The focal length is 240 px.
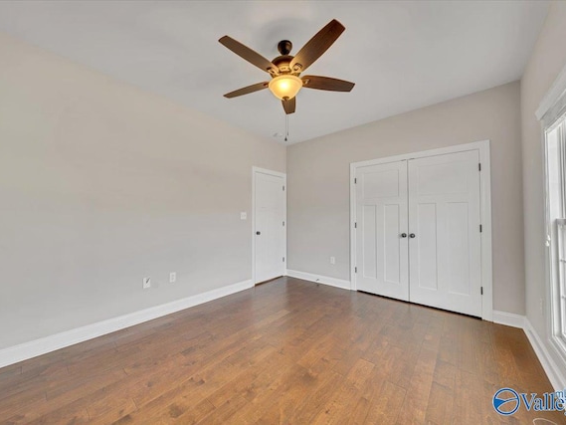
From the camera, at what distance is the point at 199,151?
322 cm

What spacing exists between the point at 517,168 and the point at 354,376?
2.68m

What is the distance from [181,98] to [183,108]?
199mm

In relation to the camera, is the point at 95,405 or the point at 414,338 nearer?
the point at 95,405

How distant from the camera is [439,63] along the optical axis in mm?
2252

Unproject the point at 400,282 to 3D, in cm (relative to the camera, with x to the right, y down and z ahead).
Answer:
(161, 96, 329)

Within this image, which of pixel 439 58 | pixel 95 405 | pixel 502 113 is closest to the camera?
pixel 95 405

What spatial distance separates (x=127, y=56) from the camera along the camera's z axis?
2.11 meters

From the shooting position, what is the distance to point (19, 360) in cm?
187

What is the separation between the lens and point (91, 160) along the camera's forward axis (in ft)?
7.48

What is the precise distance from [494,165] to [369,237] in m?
1.66

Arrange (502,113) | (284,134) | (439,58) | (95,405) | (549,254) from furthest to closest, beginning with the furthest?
(284,134), (502,113), (439,58), (549,254), (95,405)

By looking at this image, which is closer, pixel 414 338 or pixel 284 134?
pixel 414 338

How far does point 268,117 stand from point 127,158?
74.4 inches

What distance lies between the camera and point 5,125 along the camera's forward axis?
6.05 feet

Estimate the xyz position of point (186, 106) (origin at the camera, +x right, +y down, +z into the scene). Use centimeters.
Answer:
(-128, -140, 306)

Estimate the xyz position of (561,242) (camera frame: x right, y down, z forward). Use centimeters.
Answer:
(198, 21, 173)

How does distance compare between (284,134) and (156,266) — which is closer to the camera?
(156,266)

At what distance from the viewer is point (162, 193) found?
2.82 m

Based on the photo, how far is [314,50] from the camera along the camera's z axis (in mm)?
1615

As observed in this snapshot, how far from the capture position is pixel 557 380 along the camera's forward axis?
5.30 ft

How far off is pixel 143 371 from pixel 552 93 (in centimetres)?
351

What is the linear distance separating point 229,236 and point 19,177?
228 cm
